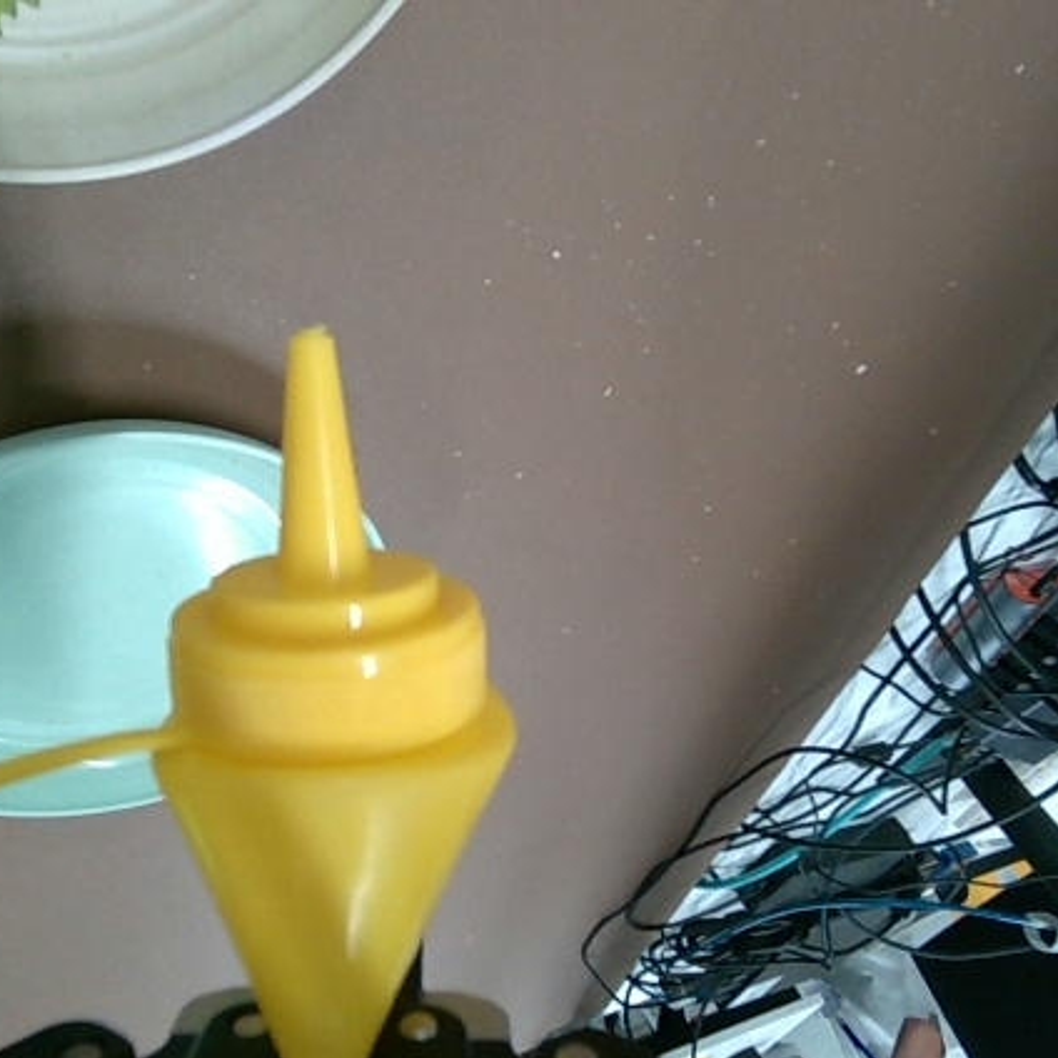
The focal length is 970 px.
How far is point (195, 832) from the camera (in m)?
0.113
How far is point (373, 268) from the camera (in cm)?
29.4
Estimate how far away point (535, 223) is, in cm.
30.4
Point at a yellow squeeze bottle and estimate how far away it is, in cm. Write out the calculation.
Pixel: (335, 759)
Edges: (172, 708), (476, 822)
Size in the image = √((476 - 172)² + (822 - 708)²) = 325 px
True size ≈ 3.9 cm
Depth = focal length × true size / size in the image = 970 × 3.9 / 325 = 11.6 cm
